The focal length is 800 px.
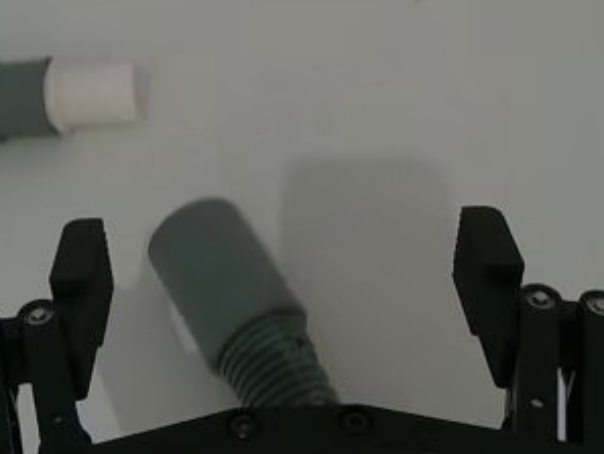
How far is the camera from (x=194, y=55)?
26.1 centimetres

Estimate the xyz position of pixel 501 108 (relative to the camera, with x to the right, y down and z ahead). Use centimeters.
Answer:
(5.9, -3.5, 23.9)

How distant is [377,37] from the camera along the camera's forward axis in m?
0.26

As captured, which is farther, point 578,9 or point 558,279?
point 578,9

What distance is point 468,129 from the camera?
0.776 ft

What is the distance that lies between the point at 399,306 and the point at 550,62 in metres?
0.09

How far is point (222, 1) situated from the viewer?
272mm

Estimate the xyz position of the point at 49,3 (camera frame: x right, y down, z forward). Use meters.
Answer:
(-0.092, -0.081, 0.280)

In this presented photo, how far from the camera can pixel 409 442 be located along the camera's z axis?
0.12m

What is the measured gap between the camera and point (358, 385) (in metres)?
0.20

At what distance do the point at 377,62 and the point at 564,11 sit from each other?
0.06 meters

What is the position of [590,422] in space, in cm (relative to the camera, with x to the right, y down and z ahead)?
(4.7, 3.2, 13.6)

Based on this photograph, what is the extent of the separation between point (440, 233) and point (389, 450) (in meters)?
0.11

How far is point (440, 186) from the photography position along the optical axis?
9.02 inches

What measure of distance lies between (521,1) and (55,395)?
0.640 ft

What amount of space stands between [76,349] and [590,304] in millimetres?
96

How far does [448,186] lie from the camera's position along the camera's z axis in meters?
0.23

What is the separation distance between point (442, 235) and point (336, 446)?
113 millimetres

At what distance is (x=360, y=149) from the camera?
238mm

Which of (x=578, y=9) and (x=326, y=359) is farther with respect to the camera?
(x=578, y=9)

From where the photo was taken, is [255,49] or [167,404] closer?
[167,404]
